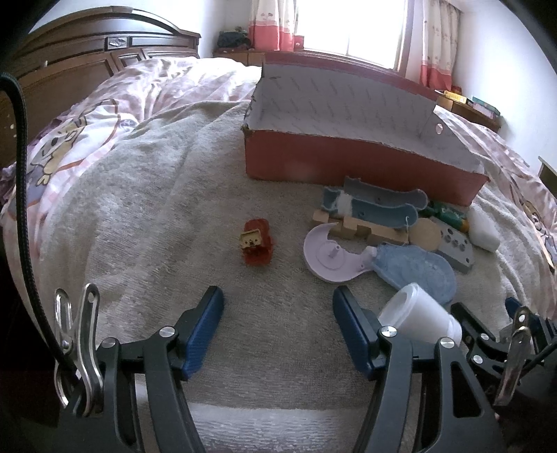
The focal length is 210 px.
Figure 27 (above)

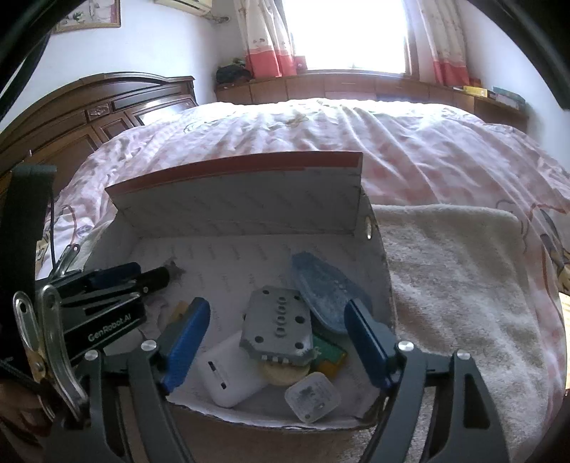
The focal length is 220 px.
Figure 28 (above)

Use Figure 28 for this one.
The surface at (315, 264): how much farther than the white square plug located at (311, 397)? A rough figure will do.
about 0.07 m
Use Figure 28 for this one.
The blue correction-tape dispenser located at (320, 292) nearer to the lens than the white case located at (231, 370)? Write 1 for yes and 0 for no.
0
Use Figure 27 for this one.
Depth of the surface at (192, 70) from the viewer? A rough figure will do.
about 0.53 m
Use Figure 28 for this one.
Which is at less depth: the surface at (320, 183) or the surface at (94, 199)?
the surface at (320, 183)
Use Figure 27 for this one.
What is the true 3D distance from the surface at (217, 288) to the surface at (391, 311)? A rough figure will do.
about 0.09 m
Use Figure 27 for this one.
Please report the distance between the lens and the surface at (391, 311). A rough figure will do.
about 0.10 m
